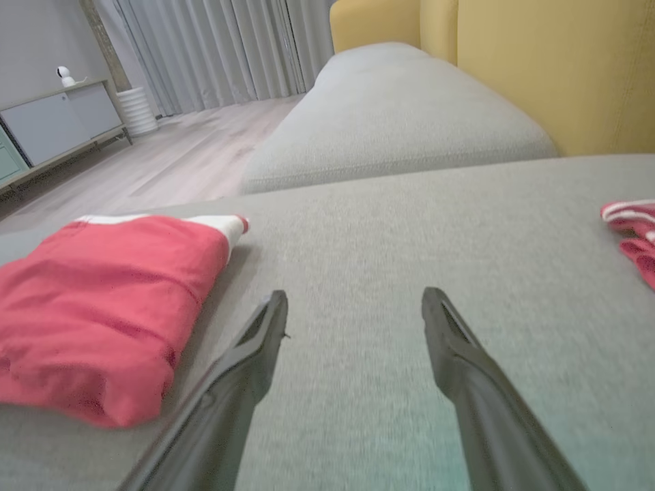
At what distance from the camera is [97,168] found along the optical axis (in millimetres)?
2378

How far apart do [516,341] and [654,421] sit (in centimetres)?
6.1

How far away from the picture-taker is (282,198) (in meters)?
0.378

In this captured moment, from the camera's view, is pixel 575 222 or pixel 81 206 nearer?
pixel 575 222

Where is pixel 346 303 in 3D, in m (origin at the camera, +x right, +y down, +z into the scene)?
(0.012, 0.036, 0.205)

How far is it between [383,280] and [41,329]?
19.1 cm

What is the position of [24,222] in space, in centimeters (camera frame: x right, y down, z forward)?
(-150.7, -11.3, 173.0)

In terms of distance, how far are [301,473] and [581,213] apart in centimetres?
26.3

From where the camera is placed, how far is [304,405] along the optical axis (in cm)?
15.6

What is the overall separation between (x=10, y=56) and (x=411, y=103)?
9.592ft

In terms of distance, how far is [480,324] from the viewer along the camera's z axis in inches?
6.80

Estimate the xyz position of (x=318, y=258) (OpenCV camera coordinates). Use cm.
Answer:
(-0.6, 1.0, 25.0)

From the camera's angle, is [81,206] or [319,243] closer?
[319,243]

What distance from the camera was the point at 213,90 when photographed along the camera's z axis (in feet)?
11.899

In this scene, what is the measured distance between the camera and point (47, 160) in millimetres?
2129

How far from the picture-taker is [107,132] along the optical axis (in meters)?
2.628

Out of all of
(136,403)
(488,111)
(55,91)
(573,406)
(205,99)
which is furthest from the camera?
(205,99)

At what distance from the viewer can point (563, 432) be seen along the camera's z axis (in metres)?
0.123

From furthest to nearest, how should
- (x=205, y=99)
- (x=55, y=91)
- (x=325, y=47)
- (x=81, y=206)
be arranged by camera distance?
(x=205, y=99) → (x=325, y=47) → (x=55, y=91) → (x=81, y=206)

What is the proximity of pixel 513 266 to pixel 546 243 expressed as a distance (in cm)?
3.8

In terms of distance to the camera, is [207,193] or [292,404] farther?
[207,193]

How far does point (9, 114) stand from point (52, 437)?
8.273ft

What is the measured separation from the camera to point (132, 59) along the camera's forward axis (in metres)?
3.421
